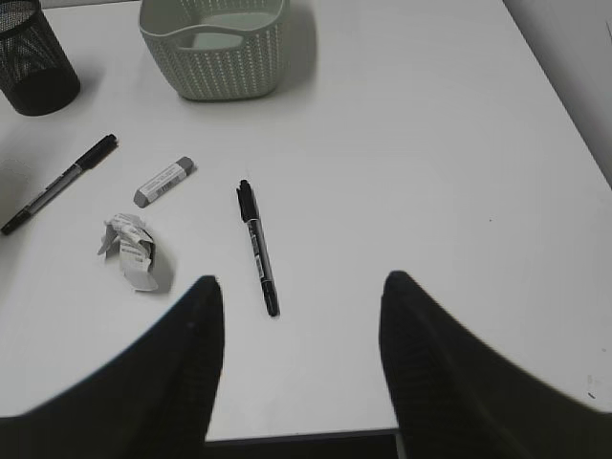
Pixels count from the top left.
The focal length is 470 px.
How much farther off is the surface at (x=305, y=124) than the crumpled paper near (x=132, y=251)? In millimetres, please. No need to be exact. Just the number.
117

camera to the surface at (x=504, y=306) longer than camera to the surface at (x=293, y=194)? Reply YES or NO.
NO

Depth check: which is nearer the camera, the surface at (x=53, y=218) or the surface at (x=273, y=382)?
surface at (x=273, y=382)

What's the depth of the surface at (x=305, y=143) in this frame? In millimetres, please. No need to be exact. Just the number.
477

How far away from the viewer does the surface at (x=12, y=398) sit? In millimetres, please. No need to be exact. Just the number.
338

